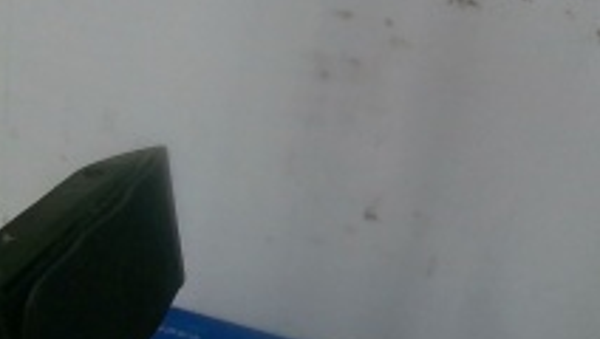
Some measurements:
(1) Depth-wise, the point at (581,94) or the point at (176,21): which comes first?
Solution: The point at (581,94)
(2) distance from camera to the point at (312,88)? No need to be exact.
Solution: 311 millimeters
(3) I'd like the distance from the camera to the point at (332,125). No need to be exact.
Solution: 311 millimeters
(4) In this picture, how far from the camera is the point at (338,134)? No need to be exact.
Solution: 311 millimeters
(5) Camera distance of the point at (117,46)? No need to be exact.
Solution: 342 millimeters
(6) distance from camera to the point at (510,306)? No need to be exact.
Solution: 298 millimeters
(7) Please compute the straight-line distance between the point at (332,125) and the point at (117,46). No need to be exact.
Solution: 125 millimeters
